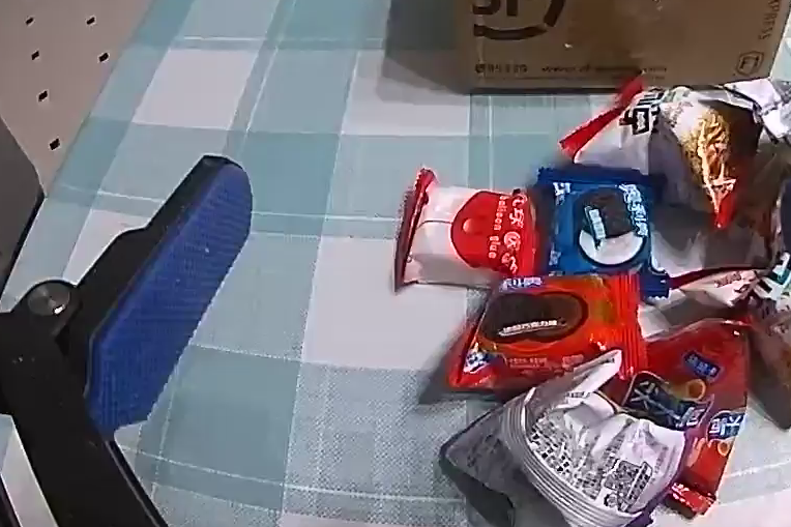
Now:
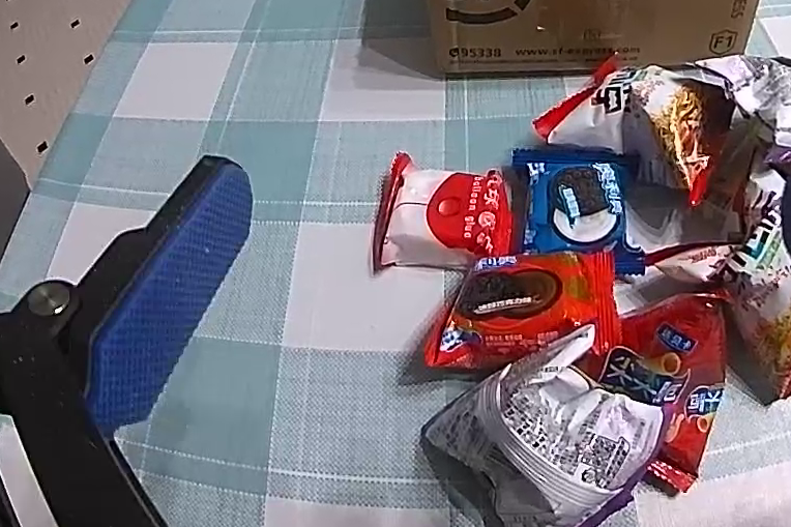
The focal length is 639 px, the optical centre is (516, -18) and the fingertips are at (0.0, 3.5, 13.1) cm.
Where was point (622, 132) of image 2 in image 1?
[649, 153]
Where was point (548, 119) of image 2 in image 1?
[575, 139]
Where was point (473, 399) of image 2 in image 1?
[496, 421]
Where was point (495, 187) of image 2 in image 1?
[520, 207]
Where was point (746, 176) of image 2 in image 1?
[773, 201]
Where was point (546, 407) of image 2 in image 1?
[571, 432]
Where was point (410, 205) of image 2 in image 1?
[434, 223]
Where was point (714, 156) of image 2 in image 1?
[741, 179]
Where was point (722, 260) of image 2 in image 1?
[747, 285]
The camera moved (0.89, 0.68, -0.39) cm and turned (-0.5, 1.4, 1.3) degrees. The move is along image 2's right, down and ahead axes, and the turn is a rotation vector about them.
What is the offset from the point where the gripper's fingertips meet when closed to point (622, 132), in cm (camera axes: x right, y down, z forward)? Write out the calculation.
In image 1: (649, 153)
Lens distortion: too large to triangulate
Depth ≈ 36.8 cm
Right of the camera ≈ 6.3 cm
Down from the camera ≈ 8.9 cm
Offset = (right, down, depth) − fingertips = (6.3, 8.9, 36.8) − (0.0, 3.5, 13.1) = (6.3, 5.4, 23.7) cm
If I closed now, would that point be between the fingertips? no
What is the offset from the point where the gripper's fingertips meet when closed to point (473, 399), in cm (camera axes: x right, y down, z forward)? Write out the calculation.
In image 1: (496, 421)
Lens distortion: too large to triangulate
Depth ≈ 22.7 cm
Right of the camera ≈ -1.8 cm
Down from the camera ≈ 17.6 cm
Offset = (right, down, depth) − fingertips = (-1.8, 17.6, 22.7) − (0.0, 3.5, 13.1) = (-1.8, 14.1, 9.6) cm
If I closed now, would that point be between the fingertips? no
